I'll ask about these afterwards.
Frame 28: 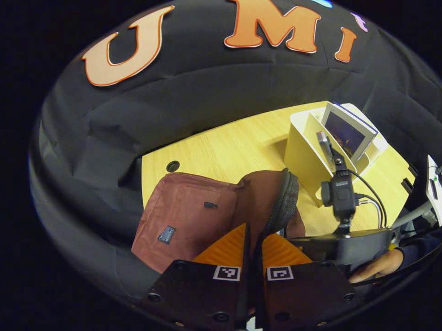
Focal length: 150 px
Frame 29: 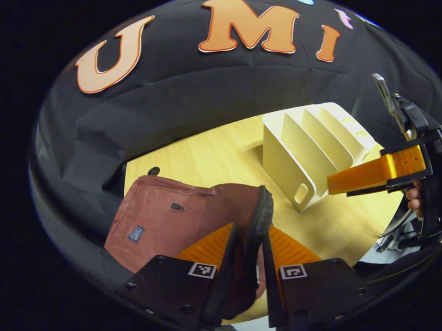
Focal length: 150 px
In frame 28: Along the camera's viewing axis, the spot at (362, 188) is 345 mm out.
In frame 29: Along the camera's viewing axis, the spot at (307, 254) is 69 mm out.
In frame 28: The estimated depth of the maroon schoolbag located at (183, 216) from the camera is 340 mm.
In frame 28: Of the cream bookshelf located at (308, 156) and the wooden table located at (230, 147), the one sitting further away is the wooden table.
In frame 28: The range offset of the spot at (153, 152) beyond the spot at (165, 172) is 82 mm.
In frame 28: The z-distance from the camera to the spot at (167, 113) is 473 mm.
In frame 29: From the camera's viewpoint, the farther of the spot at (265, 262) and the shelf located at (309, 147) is the shelf located at (309, 147).
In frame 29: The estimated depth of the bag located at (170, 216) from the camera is 324 mm.
